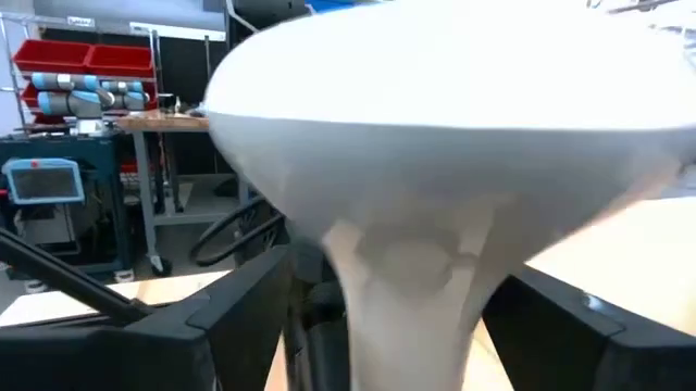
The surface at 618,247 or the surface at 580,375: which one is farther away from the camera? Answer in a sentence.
The more distant is the surface at 618,247.

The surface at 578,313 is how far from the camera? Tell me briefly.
6.5 cm, roughly.

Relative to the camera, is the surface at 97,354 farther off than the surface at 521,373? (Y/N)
N

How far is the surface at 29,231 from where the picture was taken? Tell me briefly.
Around 191.2 cm.

